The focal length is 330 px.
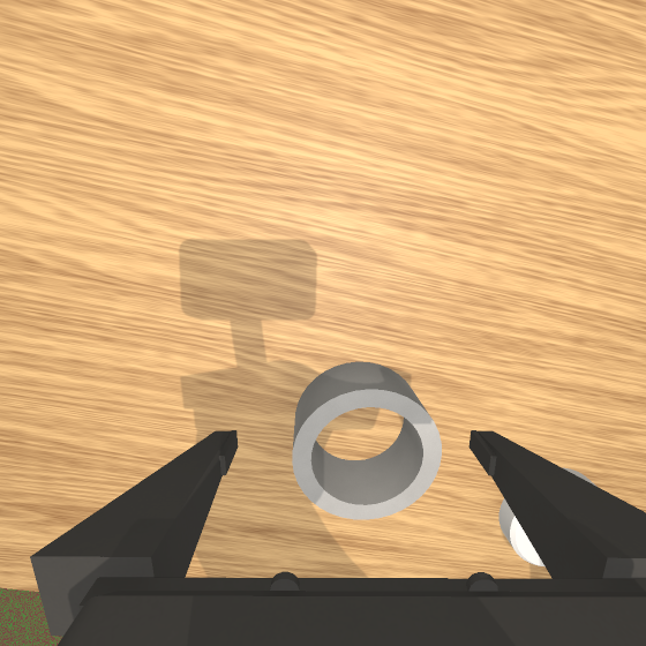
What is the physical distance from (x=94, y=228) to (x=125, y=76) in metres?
0.096

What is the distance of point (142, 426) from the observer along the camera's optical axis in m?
0.263

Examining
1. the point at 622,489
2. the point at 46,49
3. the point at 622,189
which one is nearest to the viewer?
the point at 46,49

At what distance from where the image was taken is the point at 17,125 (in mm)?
208

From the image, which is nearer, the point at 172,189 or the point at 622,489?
the point at 172,189

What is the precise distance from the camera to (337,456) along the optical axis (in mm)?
278

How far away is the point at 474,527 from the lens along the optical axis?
30.3 centimetres

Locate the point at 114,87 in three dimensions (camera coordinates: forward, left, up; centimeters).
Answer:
(20.5, 12.8, 14.5)

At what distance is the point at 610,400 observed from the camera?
27.6 cm

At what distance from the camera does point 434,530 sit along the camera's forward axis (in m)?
0.302

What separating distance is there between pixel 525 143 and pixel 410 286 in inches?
4.72

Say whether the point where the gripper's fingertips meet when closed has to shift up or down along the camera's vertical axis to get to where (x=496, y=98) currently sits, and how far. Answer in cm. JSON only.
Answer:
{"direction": "up", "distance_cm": 18.6}

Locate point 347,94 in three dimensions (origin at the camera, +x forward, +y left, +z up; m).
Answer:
(0.211, -0.016, 0.146)

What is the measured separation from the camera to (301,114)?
21.3cm

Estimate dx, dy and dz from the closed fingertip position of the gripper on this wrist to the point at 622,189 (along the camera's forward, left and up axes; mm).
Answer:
(116, -199, 135)

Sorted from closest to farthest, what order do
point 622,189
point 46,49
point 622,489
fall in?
point 46,49 → point 622,189 → point 622,489

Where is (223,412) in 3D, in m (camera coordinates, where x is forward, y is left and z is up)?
(0.264, 0.079, -0.071)

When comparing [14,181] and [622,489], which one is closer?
[14,181]

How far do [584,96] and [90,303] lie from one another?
1.192 ft

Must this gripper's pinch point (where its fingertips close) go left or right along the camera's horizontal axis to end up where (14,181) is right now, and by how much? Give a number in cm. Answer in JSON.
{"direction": "left", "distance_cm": 21.1}

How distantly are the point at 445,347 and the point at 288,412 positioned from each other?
0.133 metres

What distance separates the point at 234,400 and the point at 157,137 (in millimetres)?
190

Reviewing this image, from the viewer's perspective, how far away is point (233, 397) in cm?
26.1

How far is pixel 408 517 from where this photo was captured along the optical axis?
297mm

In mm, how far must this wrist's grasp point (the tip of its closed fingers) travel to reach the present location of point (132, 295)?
199

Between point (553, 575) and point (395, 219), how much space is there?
0.202 meters
